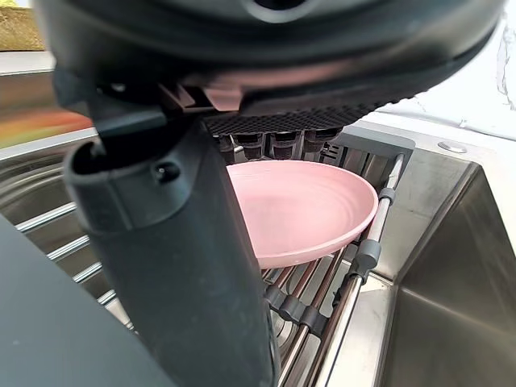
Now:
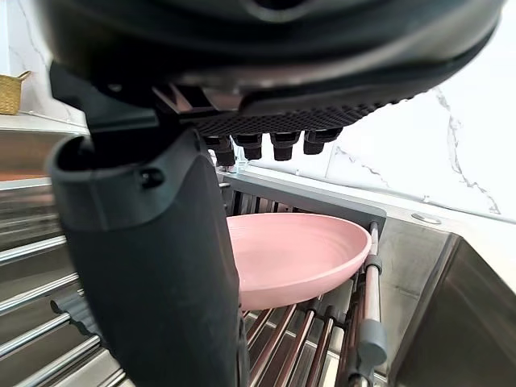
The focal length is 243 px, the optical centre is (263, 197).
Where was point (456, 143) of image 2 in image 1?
[507, 59]
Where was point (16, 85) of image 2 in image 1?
hidden
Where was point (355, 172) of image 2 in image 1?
hidden
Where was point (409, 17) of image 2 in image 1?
on the gripper
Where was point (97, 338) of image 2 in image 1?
hidden
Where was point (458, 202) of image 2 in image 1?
[497, 127]
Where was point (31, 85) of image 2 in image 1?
hidden
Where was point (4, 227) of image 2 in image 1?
hidden
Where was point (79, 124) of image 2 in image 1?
hidden
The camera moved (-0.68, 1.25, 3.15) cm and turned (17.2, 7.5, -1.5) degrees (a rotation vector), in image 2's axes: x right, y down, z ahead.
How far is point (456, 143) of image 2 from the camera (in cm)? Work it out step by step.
Match in image 1: (507, 59)
Lens distortion: too large to triangulate
Estimated depth ≈ 37.0 cm
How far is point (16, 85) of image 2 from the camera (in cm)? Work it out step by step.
Match in image 1: hidden, so can't triangulate
Estimated depth ≈ 72.0 cm
